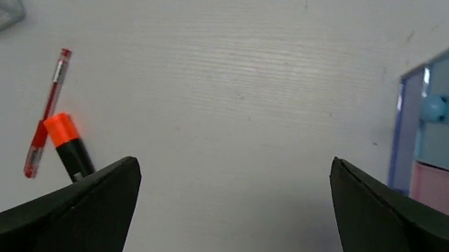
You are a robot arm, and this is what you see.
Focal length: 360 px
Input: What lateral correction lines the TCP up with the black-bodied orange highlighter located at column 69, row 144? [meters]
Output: Left: 0.188 meters
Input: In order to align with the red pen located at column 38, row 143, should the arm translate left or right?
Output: Left
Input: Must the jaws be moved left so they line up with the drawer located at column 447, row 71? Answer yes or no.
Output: No
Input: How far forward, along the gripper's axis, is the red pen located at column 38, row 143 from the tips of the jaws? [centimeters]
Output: 15.4 centimeters
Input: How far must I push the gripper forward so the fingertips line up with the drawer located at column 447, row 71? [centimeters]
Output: 9.1 centimeters
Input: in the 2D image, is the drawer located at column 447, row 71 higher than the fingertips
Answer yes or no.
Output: Yes
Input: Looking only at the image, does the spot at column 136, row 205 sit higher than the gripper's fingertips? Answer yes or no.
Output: No
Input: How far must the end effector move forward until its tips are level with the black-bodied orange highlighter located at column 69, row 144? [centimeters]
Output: 14.4 centimeters
